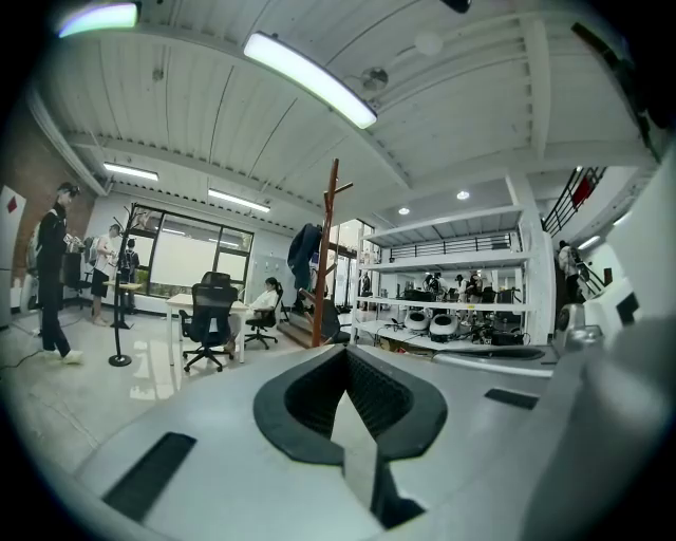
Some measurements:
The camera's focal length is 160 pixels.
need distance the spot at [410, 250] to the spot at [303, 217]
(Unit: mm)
~2811 millimetres
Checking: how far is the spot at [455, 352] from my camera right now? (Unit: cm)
Its depth is about 10.2 centimetres.
